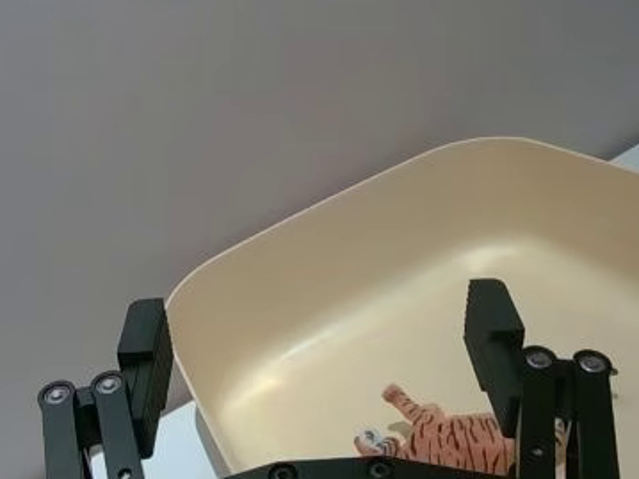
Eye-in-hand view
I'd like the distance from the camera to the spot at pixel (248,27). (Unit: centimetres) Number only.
36.4
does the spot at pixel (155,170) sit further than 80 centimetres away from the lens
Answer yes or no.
no
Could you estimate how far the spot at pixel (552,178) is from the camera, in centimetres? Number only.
40.4
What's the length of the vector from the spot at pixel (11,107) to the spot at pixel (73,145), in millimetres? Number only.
35
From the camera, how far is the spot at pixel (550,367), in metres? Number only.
0.159
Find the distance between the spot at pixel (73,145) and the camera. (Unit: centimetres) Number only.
34.0
